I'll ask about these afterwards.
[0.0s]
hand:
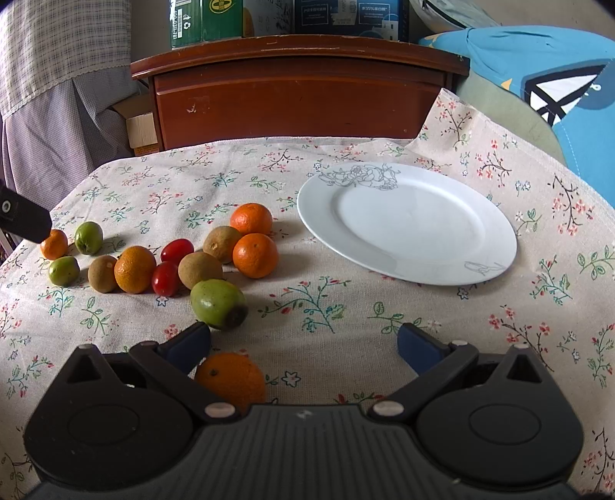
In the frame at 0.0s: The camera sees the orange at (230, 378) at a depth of 109 mm.
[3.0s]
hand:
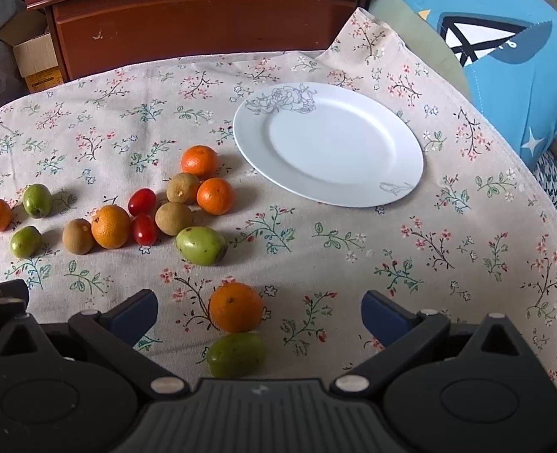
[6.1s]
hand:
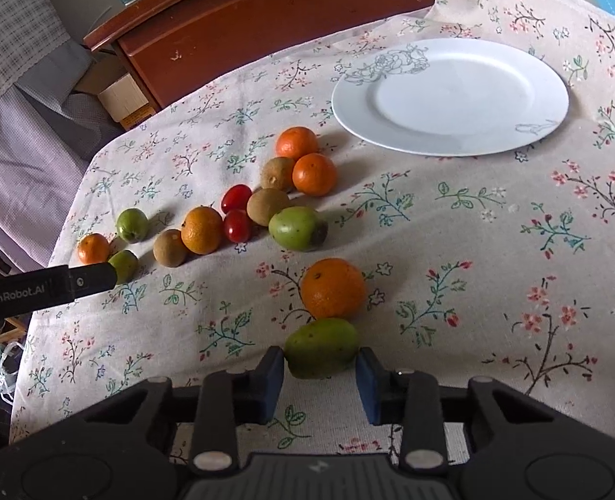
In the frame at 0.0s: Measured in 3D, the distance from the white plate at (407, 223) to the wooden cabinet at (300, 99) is 246 mm.
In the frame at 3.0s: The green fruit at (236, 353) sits 174 mm from the camera.
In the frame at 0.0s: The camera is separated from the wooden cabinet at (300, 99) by 360 mm.
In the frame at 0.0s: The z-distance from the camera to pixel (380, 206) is 264 mm.
